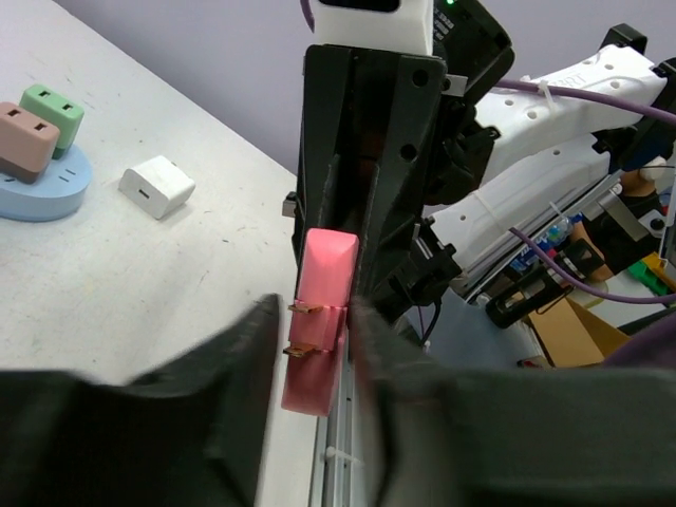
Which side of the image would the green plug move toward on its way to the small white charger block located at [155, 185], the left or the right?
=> right
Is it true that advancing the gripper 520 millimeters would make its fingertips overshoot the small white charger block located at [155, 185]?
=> yep
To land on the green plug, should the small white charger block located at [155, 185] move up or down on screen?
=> up
